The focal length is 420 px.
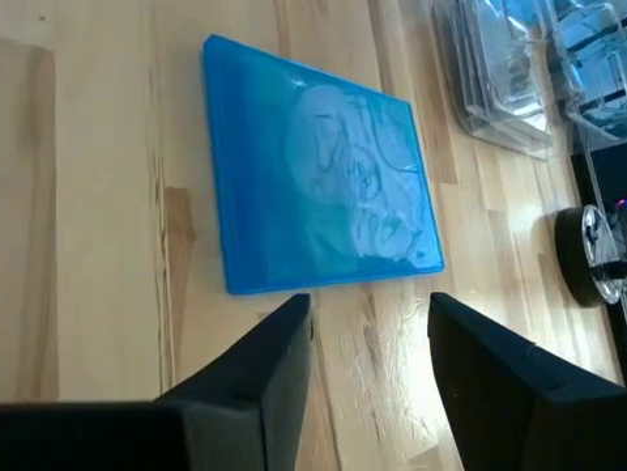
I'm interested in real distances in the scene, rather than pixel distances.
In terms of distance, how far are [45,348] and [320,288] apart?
0.14 meters

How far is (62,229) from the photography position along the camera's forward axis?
167 millimetres

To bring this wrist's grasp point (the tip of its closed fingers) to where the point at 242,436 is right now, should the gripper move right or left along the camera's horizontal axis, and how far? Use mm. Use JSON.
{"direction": "left", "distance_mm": 22}

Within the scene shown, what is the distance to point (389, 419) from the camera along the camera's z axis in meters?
0.26

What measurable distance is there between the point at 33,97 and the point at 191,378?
16.0 cm

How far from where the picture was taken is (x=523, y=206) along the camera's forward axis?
466mm

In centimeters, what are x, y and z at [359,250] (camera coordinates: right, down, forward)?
(2.9, 0.9, 26.2)

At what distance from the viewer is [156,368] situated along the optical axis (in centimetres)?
17.8

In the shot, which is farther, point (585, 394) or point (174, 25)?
point (174, 25)

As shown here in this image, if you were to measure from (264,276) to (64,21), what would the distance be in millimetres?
144

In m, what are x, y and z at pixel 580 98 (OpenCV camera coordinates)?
(0.335, -0.171, 0.515)

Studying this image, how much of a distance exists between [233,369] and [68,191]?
0.461 feet

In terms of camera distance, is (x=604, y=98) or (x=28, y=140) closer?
(x=28, y=140)

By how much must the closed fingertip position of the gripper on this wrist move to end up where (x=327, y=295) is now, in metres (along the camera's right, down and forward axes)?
(-0.005, 0.016, 0.141)

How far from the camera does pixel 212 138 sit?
8.67 inches

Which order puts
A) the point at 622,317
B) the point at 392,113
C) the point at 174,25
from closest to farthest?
the point at 174,25
the point at 392,113
the point at 622,317

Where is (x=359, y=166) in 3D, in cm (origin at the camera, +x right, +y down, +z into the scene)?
(3.1, -4.6, 28.2)

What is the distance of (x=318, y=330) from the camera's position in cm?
23.9

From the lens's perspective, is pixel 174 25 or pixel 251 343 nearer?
pixel 251 343

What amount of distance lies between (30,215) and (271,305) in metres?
0.11

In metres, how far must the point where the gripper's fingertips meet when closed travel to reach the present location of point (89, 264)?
0.12

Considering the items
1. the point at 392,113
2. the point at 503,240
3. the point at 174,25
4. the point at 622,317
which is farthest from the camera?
the point at 622,317

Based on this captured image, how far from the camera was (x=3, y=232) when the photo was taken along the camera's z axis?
6.06 inches

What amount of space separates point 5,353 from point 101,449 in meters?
0.14

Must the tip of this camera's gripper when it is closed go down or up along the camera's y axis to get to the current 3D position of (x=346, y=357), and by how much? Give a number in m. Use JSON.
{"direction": "down", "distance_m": 0.053}

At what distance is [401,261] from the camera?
285 millimetres

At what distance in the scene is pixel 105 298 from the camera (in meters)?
0.17
